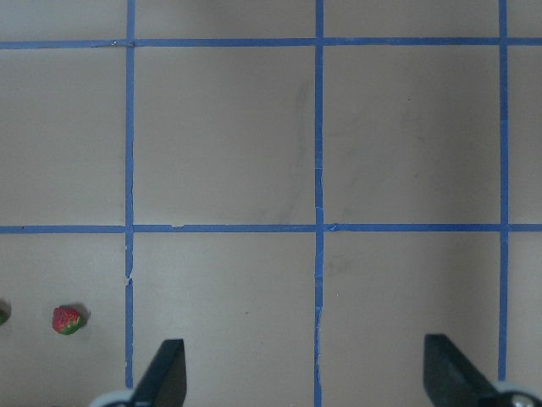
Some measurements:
* **the red strawberry located at 66,318 offset from fingertips along pointing direction:** 12.3 inches
* **the red strawberry located at 66,318 lateral side relative to the gripper:** left
